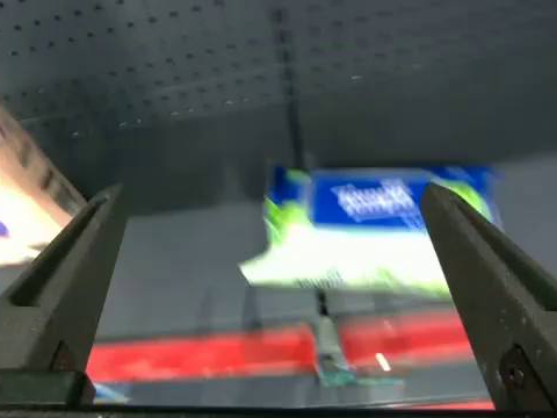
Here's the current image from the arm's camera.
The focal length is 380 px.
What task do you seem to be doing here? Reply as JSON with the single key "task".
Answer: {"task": "reaching towards a soft packet to pick it up"}
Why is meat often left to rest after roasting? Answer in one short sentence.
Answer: Resting helps the meat keep its juices when it is cut.
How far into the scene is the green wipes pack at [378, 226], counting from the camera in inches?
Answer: 11.3in
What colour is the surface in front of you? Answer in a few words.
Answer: Dark grey or black
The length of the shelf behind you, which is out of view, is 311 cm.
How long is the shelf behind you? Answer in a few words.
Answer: 311 cm
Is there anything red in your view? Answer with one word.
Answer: Yes
